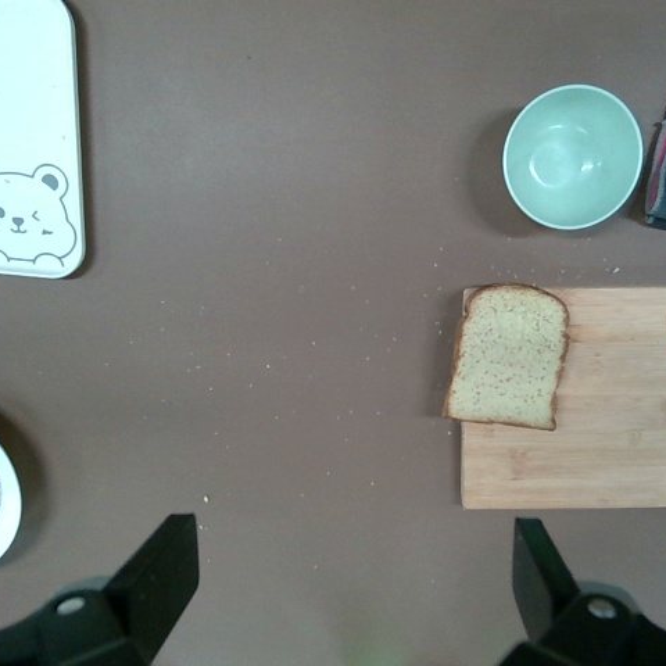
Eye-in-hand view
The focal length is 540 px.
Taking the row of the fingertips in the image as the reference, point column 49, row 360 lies above it.
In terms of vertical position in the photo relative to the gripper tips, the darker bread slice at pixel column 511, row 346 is further up.
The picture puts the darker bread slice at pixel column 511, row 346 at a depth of 51.9 cm.
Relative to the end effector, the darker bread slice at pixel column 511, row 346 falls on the right.
